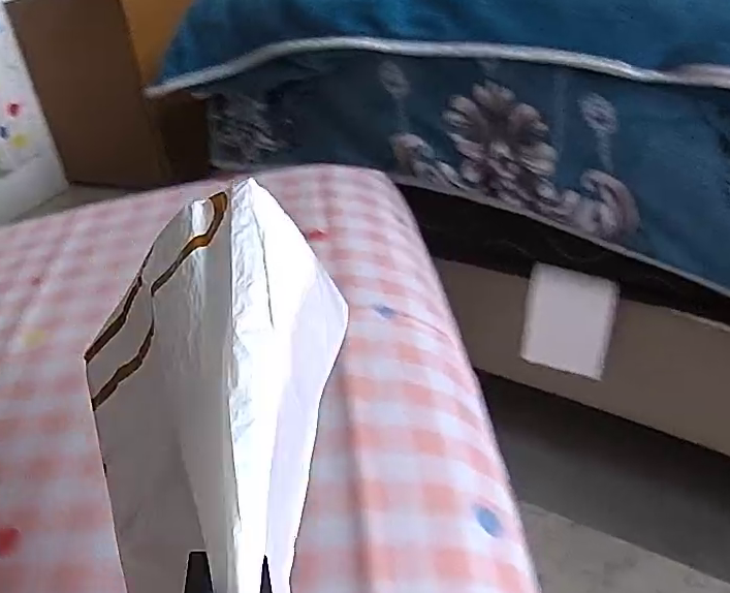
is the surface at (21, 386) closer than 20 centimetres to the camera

No

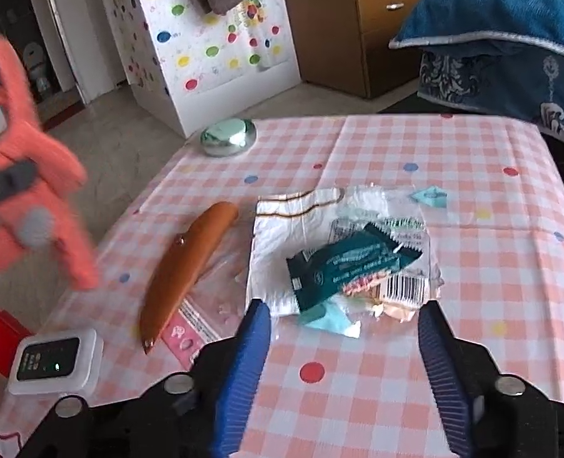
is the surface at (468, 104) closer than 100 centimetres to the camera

Yes

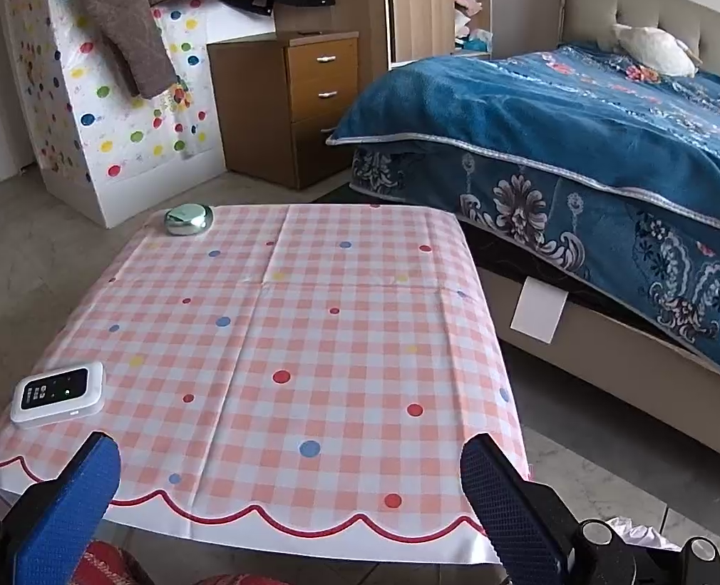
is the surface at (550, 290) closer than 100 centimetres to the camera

Yes

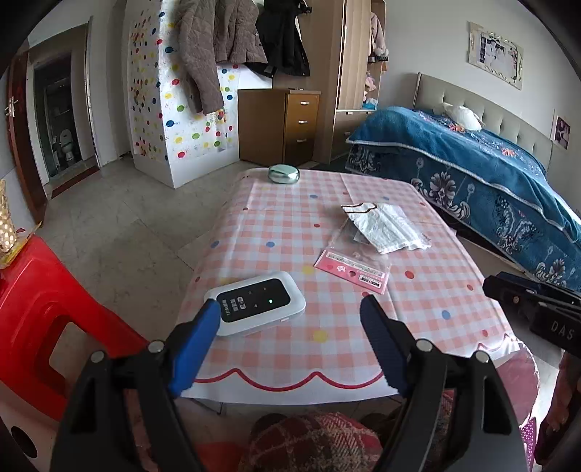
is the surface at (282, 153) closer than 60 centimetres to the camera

No

